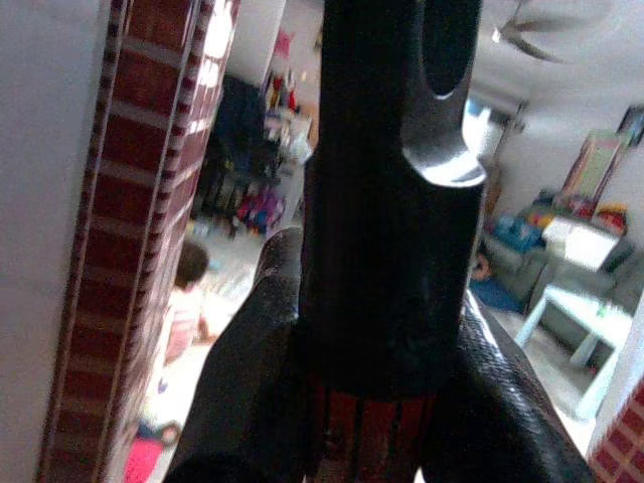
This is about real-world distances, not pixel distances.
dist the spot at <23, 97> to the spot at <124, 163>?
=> approximately 3.4 inches
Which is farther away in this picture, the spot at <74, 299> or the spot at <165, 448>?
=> the spot at <165, 448>
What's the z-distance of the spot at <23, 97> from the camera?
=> approximately 12.5 inches
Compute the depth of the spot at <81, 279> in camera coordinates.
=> approximately 14.8 inches
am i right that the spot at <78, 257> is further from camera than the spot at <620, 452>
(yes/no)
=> no
